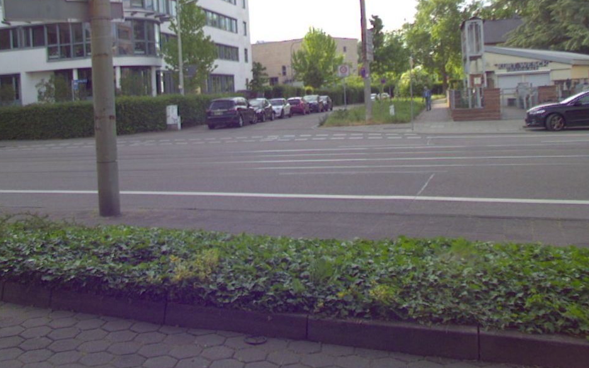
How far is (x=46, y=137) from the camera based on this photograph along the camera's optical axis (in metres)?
31.6

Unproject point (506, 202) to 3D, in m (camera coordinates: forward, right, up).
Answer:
(9.96, 3.18, -0.23)

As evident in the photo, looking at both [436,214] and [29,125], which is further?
[29,125]

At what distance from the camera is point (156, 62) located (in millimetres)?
41908

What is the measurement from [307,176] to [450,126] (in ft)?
53.4

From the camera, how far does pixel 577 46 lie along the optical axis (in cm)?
6661

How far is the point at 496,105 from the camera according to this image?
28.9 metres

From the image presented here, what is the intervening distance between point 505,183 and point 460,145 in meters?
7.62

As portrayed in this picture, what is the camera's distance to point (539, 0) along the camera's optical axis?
8021cm

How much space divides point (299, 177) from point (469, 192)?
152 inches

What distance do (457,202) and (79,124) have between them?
25.2m

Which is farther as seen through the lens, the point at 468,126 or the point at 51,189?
the point at 468,126

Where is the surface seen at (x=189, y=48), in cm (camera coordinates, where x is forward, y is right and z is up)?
(4008, -687, 858)

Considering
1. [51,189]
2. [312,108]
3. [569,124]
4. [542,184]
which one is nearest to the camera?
[542,184]

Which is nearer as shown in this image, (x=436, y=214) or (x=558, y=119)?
(x=436, y=214)

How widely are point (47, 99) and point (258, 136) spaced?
1575 centimetres

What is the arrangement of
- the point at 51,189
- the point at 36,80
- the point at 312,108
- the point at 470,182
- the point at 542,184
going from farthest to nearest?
the point at 312,108 > the point at 36,80 > the point at 51,189 > the point at 470,182 > the point at 542,184

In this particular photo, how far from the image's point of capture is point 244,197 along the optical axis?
11390 mm

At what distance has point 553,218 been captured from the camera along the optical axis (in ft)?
29.1

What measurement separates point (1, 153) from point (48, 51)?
18.3m

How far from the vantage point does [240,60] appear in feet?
229

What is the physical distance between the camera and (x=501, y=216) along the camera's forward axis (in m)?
9.07

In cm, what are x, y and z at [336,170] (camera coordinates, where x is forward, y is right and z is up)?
(1444, 91, 33)
